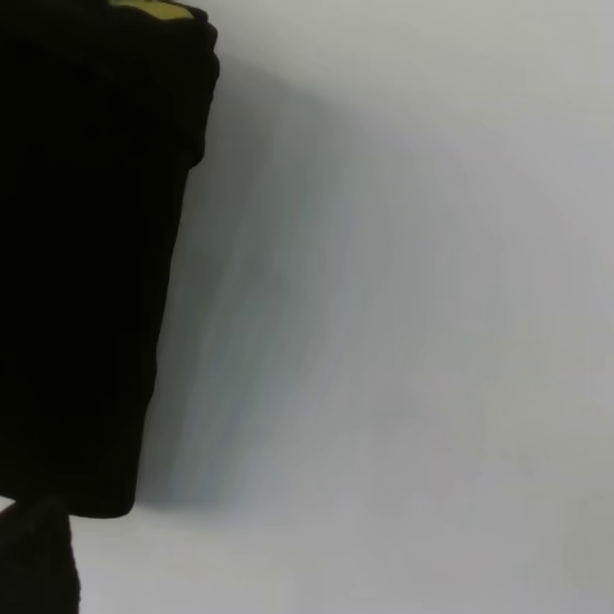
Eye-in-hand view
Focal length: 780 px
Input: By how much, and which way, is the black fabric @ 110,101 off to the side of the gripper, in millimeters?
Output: left 69
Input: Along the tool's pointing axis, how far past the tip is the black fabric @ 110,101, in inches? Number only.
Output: 4.9
